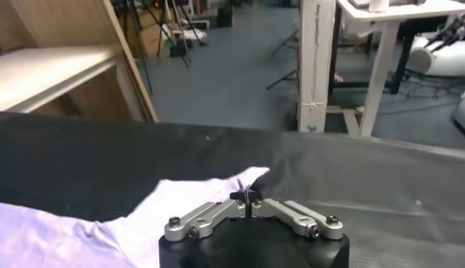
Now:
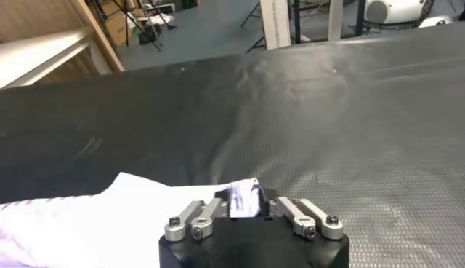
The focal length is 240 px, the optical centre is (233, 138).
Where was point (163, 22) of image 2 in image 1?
[196, 37]
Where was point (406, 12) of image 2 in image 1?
[452, 65]
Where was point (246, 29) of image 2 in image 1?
[278, 58]
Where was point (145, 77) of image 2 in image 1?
[160, 141]
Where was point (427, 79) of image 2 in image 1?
out of view
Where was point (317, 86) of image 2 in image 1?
[395, 233]
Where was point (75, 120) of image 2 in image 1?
[63, 193]
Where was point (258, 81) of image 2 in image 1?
[304, 193]
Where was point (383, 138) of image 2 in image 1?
out of view
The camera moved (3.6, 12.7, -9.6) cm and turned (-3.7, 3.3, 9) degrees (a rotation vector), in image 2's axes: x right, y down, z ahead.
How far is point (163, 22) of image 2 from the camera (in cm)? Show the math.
Same point in image 1: (196, 37)
Lens distortion: small
With the camera's turn undone = (196, 37) rotated by (3.7, -3.3, -9) degrees = (163, 25)
Parallax in y = 25 − 22 = 3 px, too small to triangulate
Estimated depth ≈ 379.0 cm
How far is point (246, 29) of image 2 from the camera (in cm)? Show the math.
Same point in image 1: (278, 58)
Lens distortion: small
With the camera's turn undone = (278, 58) rotated by (3.7, -3.3, -9) degrees = (250, 36)
Parallax in y = 36 − 29 = 7 px, too small to triangulate
Estimated depth ≈ 305.2 cm
